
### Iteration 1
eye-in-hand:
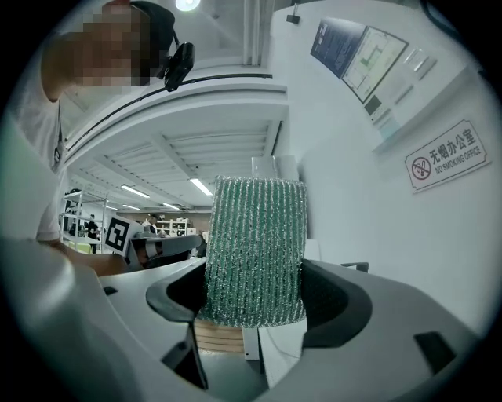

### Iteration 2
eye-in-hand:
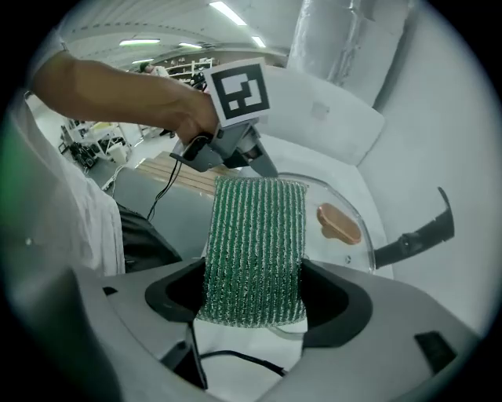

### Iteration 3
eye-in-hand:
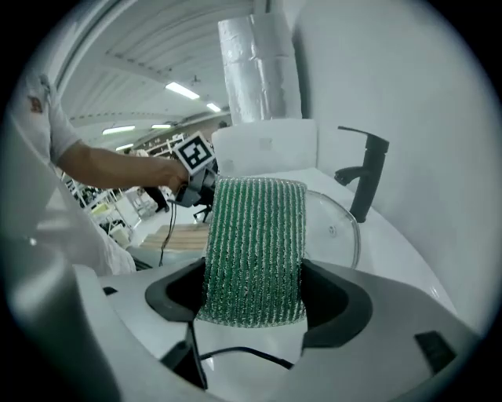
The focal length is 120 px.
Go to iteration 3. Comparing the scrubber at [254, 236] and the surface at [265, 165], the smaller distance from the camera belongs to the scrubber at [254, 236].
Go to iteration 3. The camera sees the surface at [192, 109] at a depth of 331 cm.
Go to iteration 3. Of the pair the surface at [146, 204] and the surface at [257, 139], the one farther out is the surface at [146, 204].
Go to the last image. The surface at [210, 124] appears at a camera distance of 396 cm.
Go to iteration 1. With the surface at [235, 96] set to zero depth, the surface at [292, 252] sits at -100 cm.
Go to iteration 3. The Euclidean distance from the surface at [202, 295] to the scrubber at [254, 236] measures 7 cm.
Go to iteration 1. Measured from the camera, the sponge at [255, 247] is 10 cm away.
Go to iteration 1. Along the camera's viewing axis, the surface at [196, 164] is 246 cm out.
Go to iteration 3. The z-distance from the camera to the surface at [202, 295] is 8 cm.
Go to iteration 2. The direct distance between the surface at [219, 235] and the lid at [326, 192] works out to 29 cm.
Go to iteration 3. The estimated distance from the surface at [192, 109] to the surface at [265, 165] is 471 cm.
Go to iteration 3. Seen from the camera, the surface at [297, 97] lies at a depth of 45 cm.
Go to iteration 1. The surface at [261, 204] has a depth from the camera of 10 cm.
